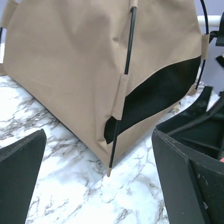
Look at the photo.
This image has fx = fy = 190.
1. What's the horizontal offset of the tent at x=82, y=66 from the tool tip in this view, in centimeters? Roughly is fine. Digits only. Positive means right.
-4
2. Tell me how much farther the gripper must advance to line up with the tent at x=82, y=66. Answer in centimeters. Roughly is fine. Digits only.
20
